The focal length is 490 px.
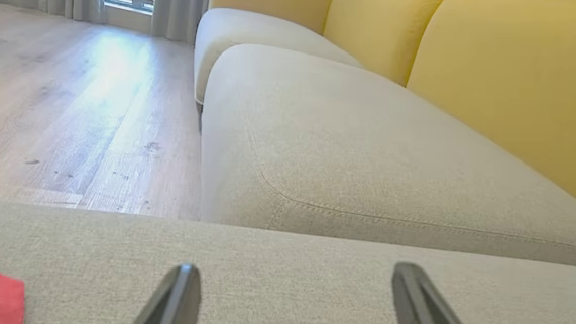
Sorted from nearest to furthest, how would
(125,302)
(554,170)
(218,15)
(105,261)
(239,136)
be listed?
(125,302)
(105,261)
(239,136)
(554,170)
(218,15)

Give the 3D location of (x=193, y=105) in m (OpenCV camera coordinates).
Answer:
(-0.392, -0.227, 2.098)

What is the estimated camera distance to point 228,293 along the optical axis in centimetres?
26.2

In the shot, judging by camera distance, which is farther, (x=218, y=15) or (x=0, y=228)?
(x=218, y=15)

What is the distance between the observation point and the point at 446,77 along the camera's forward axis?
1403 millimetres

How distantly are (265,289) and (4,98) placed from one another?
1672mm

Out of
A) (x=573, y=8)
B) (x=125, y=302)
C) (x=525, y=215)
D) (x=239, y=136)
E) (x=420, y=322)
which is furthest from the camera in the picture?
(x=573, y=8)

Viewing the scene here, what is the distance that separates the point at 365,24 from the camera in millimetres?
2107

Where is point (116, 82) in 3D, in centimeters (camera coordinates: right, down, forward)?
(-73.0, -33.3, 217.3)

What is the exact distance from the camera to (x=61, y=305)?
224mm

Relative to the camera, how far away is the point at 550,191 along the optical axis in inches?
28.84

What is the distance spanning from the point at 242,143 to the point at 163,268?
45.3 centimetres

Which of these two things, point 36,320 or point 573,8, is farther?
point 573,8

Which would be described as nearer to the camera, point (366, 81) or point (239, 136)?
point (239, 136)

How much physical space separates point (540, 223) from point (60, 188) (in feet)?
3.324

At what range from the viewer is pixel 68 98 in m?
1.805

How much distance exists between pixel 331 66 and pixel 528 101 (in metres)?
0.507

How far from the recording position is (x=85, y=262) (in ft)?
0.873

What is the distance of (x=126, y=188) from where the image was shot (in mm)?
1237

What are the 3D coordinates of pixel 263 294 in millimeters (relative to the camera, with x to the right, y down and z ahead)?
(-14, 74, 269)

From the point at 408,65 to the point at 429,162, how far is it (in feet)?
3.617

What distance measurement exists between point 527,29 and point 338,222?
2.682 feet

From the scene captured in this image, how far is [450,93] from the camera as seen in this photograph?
1368mm
